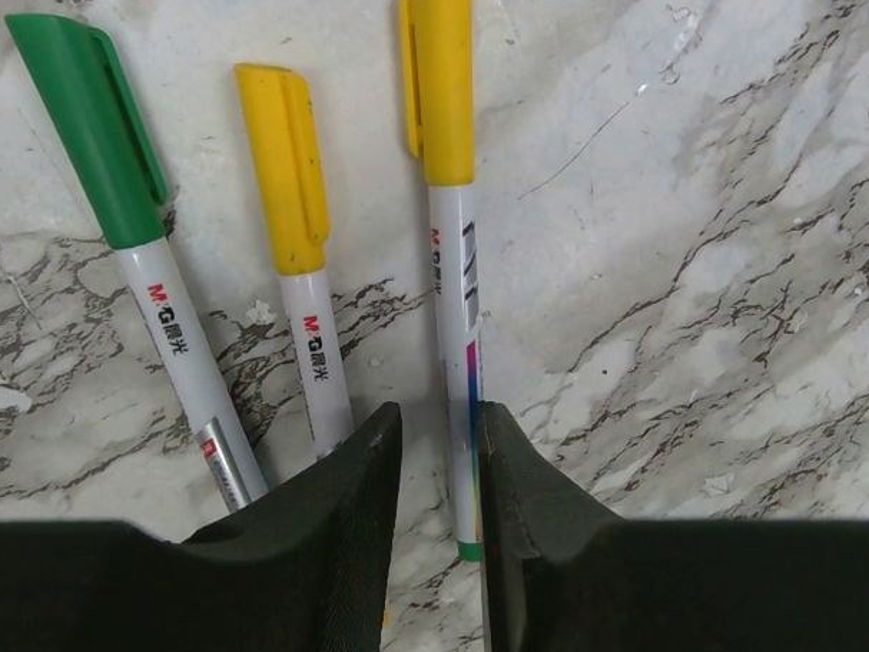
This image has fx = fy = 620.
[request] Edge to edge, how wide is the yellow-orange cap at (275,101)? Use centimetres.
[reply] 1.3 centimetres
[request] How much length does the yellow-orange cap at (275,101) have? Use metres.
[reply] 0.040 metres
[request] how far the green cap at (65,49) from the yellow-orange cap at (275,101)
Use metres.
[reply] 0.036 metres
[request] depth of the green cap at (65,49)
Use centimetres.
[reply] 10.7 centimetres
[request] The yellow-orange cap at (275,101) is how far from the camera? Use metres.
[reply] 0.118 metres
